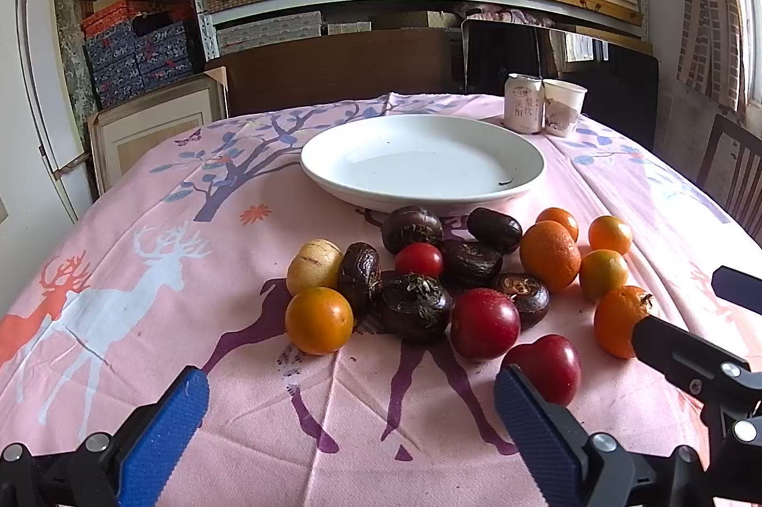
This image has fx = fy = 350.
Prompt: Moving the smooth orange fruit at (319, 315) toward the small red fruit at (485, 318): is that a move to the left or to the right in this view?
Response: right

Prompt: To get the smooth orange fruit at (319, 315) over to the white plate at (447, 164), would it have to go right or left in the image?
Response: right

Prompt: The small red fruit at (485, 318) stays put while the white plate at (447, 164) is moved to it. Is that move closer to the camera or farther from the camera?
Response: closer

